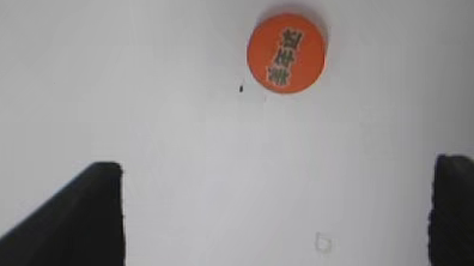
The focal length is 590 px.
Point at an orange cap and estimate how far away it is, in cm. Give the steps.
Pixel: (286, 46)
Edges: (286, 13), (286, 92)
Span in pixels = 92 − 13 = 79 px
True span ≈ 2.8 cm
Distance from the camera = focal length × true span / span in pixels = 590 × 2.8 / 79 = 20.9 cm
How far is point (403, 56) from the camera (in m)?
0.218
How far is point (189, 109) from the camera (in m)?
0.227
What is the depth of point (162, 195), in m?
0.236
